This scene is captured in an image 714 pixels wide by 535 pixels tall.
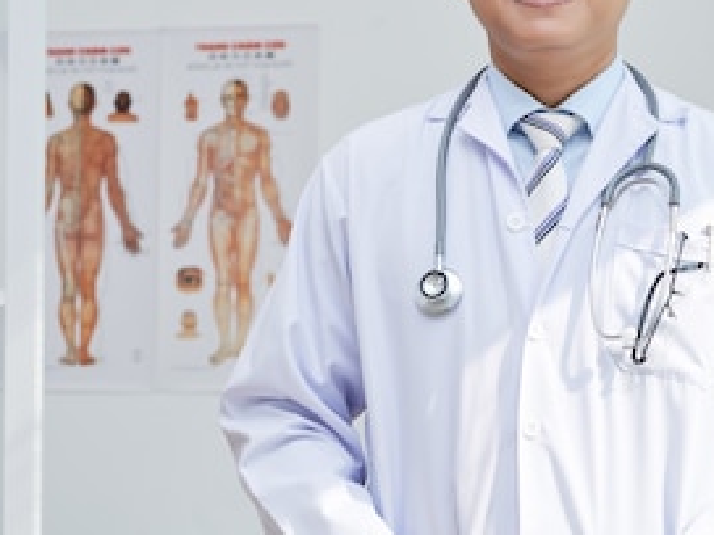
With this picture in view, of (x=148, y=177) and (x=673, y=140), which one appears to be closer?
(x=673, y=140)

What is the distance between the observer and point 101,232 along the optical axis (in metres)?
5.62

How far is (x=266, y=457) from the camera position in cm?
222

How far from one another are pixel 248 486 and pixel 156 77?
11.4ft

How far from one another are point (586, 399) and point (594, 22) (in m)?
0.40

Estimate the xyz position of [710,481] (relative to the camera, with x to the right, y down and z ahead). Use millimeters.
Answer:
(366, 222, 2148)

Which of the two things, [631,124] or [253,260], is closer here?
[631,124]

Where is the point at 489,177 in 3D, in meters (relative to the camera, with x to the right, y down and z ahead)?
(0.14, -0.10, 2.25)

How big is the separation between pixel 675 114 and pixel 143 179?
3433mm

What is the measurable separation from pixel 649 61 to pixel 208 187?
3.93ft

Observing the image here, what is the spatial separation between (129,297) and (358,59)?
88 centimetres

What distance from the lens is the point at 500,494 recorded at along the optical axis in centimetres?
213

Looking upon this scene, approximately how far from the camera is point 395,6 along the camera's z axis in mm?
5454

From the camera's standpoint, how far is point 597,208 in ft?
7.21

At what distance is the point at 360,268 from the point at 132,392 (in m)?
3.41

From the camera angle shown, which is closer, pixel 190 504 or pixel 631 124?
pixel 631 124

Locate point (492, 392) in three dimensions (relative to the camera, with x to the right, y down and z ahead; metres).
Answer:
(0.14, 0.13, 2.15)

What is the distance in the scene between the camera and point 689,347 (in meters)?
2.16

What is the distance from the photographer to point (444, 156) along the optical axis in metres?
2.24

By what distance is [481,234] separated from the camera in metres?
2.22

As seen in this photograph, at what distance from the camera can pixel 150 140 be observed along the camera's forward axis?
220 inches
